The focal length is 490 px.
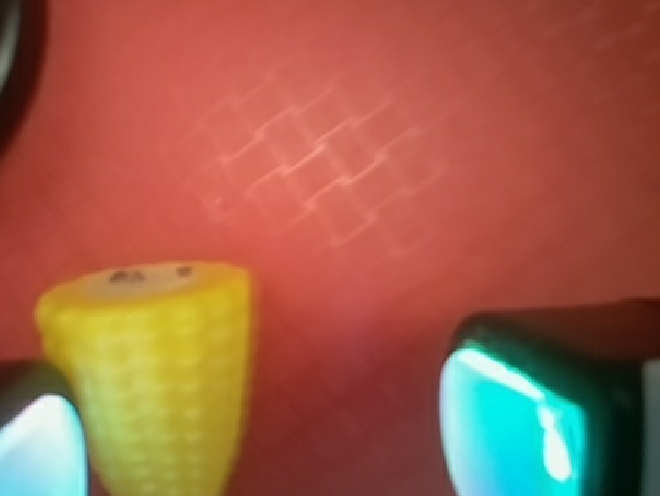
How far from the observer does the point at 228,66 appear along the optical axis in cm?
8.7

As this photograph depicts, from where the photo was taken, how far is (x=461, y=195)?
0.09m

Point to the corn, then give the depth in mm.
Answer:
[160,391], 65 mm

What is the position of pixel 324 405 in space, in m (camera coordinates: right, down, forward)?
(-0.001, 0.029, 0.089)

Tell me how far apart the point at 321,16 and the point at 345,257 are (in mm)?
46

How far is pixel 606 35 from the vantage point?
99 mm

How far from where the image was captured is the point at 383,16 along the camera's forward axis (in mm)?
92

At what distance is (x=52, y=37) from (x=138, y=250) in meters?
0.04

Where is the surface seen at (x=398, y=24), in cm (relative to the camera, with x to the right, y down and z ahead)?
(1.4, -4.3, 9.2)

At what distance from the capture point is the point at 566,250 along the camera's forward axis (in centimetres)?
9.6

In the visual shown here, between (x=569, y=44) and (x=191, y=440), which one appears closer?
(x=191, y=440)

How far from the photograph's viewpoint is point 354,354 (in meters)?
0.09

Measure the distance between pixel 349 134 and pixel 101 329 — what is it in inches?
2.16

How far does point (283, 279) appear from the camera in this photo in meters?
0.09

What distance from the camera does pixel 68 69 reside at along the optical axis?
0.271 feet

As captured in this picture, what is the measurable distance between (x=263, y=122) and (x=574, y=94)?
0.06 m

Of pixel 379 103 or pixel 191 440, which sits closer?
pixel 191 440

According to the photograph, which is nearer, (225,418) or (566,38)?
(225,418)
